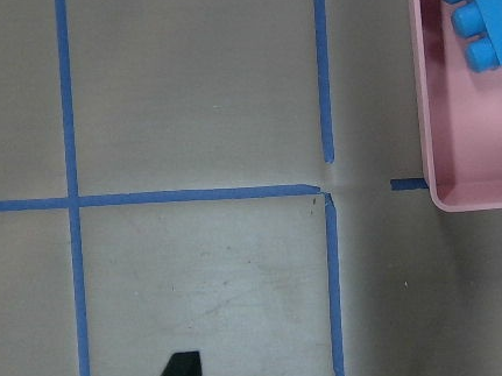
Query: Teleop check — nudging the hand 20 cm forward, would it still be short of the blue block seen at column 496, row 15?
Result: Yes
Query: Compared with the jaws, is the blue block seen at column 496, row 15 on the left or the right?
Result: Right
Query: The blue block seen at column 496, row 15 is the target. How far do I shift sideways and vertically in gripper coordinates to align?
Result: 12.5 cm to the right / 14.6 cm up
